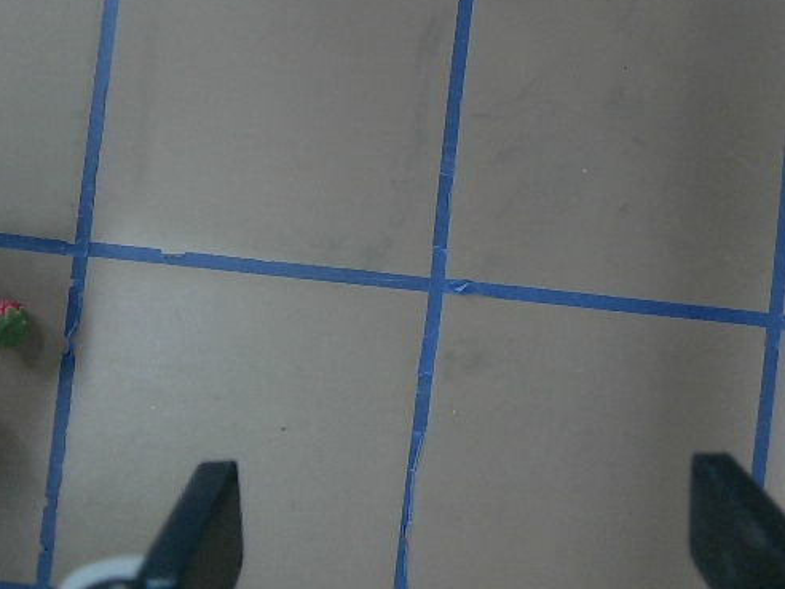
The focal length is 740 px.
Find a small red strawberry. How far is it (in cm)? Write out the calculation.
Position in the image: (3, 321)
Opposite edges: (0, 345), (5, 298)
Size in pixels = √((5 − 0)² + (345 − 298)²) = 47 px
Real size ≈ 3.0 cm
Distance from the camera = focal length × real size ÷ size in pixels = 740 × 3.0 ÷ 47 = 47.2 cm
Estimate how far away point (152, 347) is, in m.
0.503
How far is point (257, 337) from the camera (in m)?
0.505
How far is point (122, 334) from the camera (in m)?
0.503
